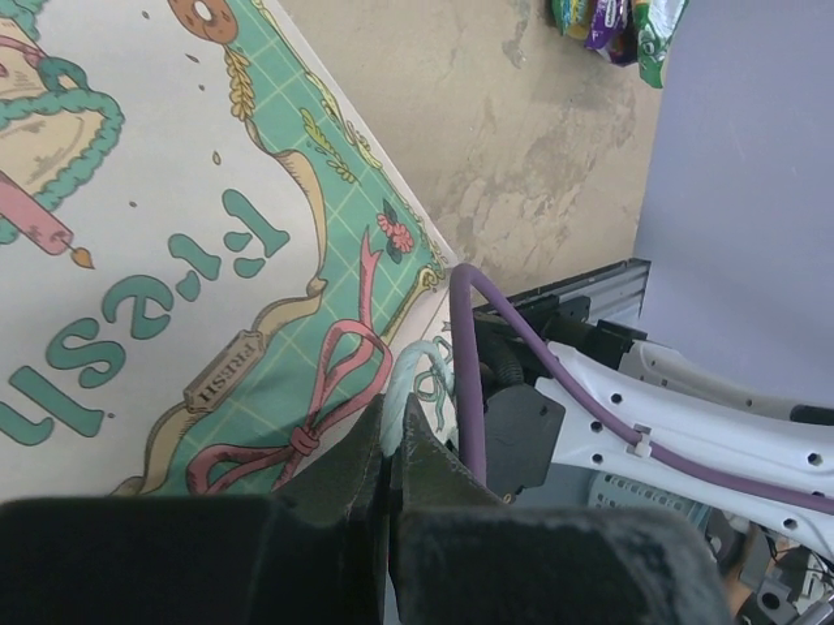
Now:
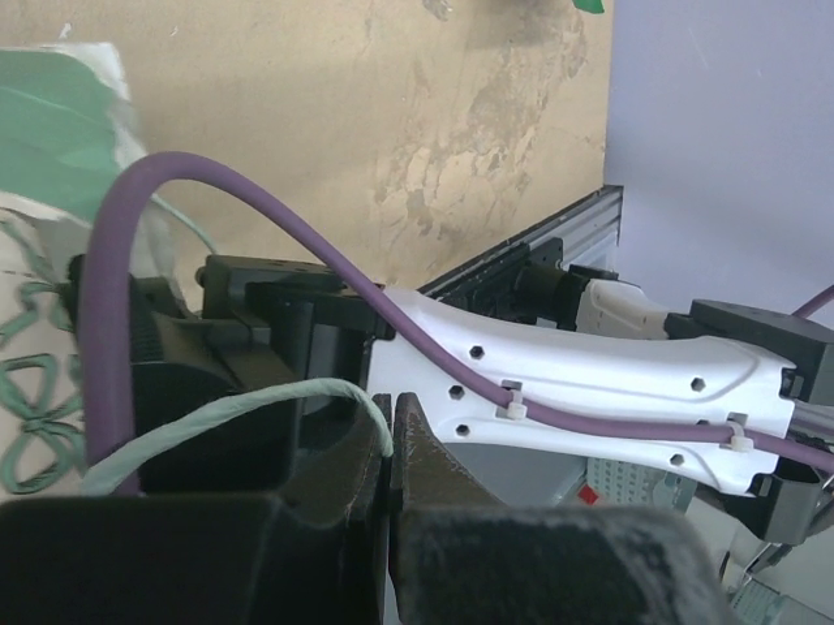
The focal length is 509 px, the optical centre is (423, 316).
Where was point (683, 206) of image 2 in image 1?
[708, 287]
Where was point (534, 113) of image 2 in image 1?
[582, 172]
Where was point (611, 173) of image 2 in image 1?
[641, 248]
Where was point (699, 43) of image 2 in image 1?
[739, 136]
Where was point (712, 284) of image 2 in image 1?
[730, 368]
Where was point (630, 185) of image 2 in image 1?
[657, 262]
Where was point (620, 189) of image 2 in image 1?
[648, 264]
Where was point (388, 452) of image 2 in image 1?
on the gripper
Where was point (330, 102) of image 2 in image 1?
[407, 115]
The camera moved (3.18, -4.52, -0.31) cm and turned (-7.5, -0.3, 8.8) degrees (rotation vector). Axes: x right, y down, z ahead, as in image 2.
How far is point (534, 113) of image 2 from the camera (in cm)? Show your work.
Match in image 1: (582, 172)
Lens distortion: small
Corrected for the turn = (582, 172) rotated by (7.5, 0.3, -8.8) degrees = (563, 72)
Parallax in y = 72 - 113 = -41 px
Pixels from centre = 72 - 316 = -244 px
Depth = (focal length * move down - pixels from centre * move ahead) / parallax = (509 * (-4.52) - (-244) * (-0.31)) / (-41) = (-2300.68 - 75.64) / (-41) = -2376.32 / (-41) = 58.0 cm
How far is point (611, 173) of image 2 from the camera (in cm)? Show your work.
Match in image 1: (641, 248)
Lens distortion: small
Corrected for the turn = (641, 248) rotated by (7.5, 0.3, -8.8) degrees = (632, 144)
Parallax in y = 144 - 173 = -29 px
Pixels from centre = 144 - 316 = -172 px
Depth = (focal length * move down - pixels from centre * move ahead) / parallax = (509 * (-4.52) - (-172) * (-0.31)) / (-29) = (-2300.68 - 53.32) / (-29) = -2354 / (-29) = 81.2 cm
